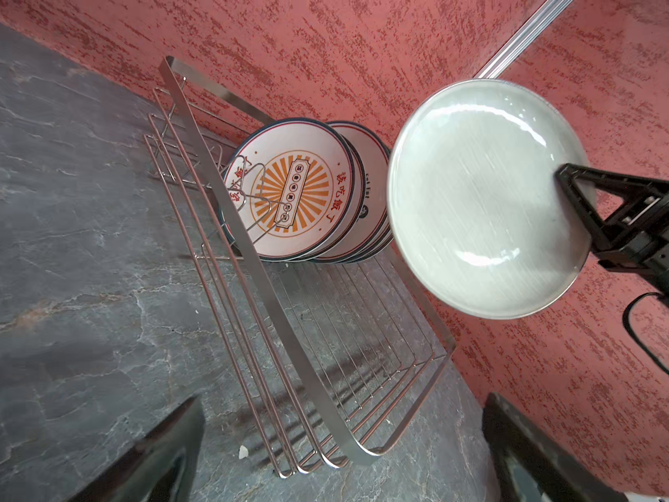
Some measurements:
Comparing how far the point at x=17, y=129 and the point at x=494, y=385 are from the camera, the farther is the point at x=494, y=385.
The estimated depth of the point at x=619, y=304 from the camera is 57.9 cm.
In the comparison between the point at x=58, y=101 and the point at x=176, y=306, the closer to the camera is the point at x=176, y=306.
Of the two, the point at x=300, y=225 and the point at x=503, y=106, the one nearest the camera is the point at x=503, y=106.
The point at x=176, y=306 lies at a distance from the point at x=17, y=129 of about 20.4 cm.
